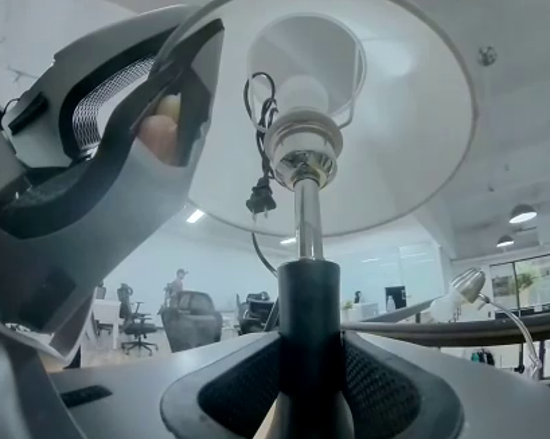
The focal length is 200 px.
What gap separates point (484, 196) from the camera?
305.3cm

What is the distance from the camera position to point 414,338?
1.756 ft

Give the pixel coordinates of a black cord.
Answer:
[262, 198]

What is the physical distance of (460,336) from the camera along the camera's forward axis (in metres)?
0.414

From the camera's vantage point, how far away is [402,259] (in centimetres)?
453.9

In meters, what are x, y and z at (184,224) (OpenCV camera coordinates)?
(-2.463, 0.127, 5.469)

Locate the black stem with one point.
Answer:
(311,333)

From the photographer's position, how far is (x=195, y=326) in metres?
1.374

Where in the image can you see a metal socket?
(304,147)

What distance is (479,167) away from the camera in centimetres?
265.6

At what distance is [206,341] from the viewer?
1.340 meters

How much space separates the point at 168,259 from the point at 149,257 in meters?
0.464

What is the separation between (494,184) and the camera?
8.796ft

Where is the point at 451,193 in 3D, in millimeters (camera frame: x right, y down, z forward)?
(4035, -673, 3656)

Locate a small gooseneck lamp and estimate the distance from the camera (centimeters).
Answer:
[476, 285], 23.1 centimeters
